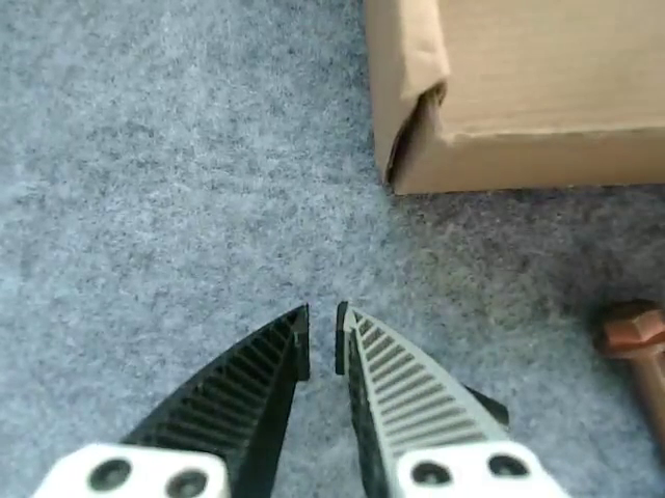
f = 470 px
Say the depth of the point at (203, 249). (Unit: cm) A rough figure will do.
13 centimetres.
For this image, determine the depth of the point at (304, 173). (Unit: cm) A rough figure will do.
Its depth is about 13 centimetres.
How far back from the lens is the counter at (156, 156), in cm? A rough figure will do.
Around 13 centimetres.
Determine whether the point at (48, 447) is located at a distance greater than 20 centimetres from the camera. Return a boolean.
False
